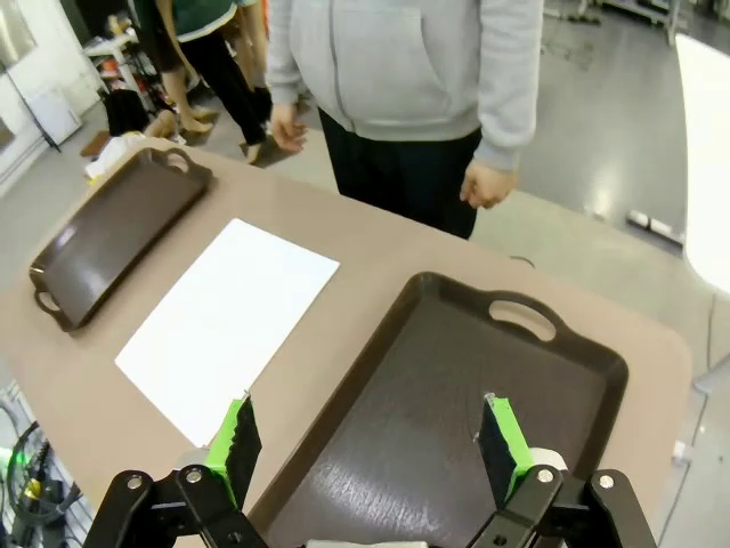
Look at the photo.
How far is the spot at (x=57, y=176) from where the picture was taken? It's roughly 260 centimetres from the lens.
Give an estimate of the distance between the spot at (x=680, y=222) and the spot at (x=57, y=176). Roughly 423 centimetres in a straight line.
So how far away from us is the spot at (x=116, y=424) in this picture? 47 centimetres, roughly.
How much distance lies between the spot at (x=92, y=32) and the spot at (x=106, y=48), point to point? roughly 148 centimetres
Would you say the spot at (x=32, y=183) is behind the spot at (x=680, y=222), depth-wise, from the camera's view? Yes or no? Yes.
